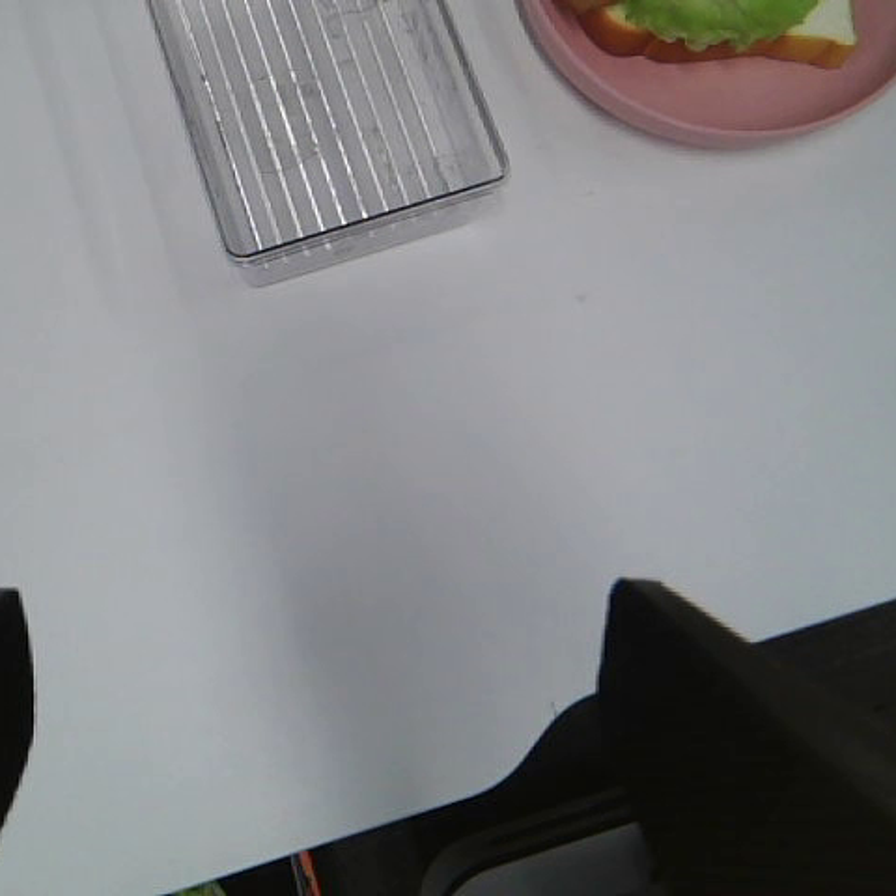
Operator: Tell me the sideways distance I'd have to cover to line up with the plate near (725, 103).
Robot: 209 mm right
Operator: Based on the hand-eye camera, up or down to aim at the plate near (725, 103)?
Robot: Up
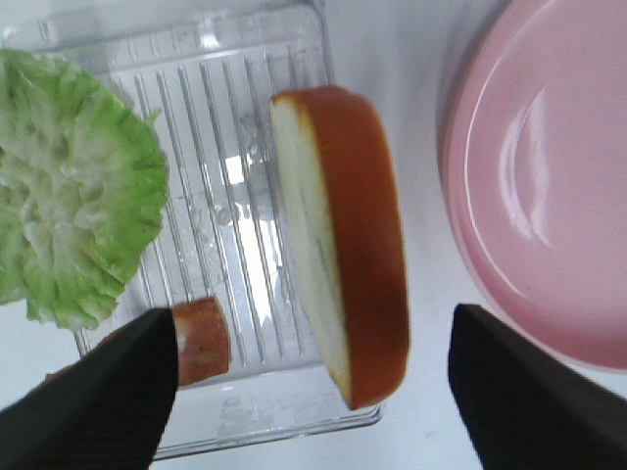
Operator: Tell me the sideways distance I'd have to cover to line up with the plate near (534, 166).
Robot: 117 mm right
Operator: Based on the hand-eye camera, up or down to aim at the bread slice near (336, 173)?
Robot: Up
